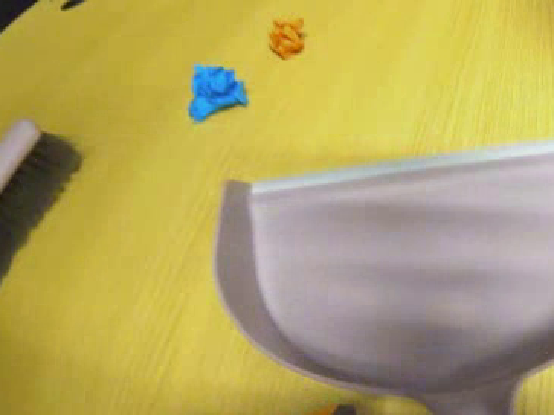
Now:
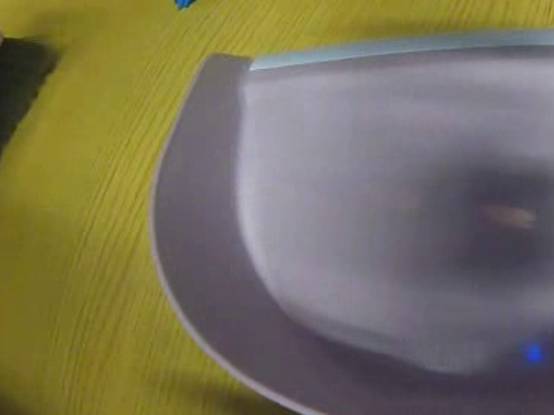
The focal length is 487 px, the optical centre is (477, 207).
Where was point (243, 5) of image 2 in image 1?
[251, 125]
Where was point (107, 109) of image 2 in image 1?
[141, 198]
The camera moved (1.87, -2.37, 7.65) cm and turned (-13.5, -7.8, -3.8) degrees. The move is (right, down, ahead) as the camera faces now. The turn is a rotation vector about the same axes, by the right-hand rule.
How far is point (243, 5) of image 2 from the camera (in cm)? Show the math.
Same point in image 1: (251, 125)
Lens distortion: too large to triangulate
Depth by eye ≈ 21.1 cm
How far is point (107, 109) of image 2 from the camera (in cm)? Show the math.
Same point in image 1: (141, 198)
Lens distortion: too large to triangulate
Depth by eye ≈ 19.3 cm
